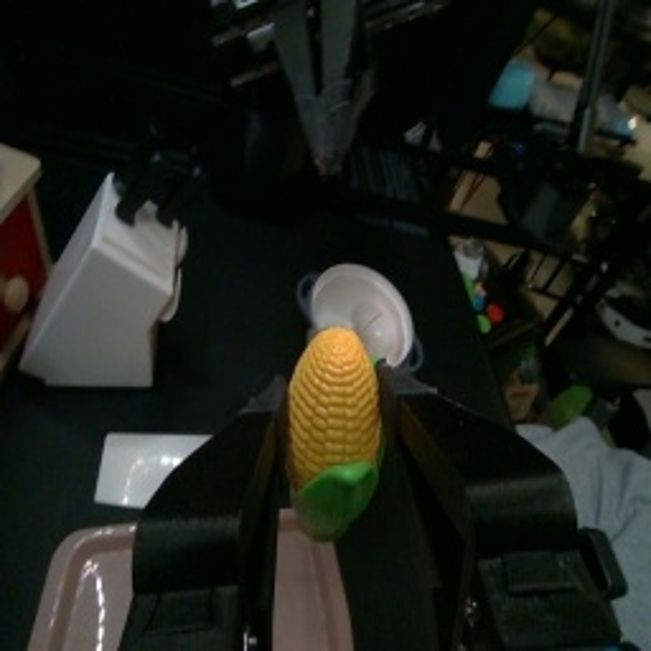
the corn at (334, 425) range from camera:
12.4 centimetres
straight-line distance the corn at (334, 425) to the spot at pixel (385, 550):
32.0 centimetres
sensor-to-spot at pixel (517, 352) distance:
106.9 centimetres
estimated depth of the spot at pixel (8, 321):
37.5 centimetres
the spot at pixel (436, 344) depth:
57.0 centimetres
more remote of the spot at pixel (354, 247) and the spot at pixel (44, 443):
the spot at pixel (354, 247)
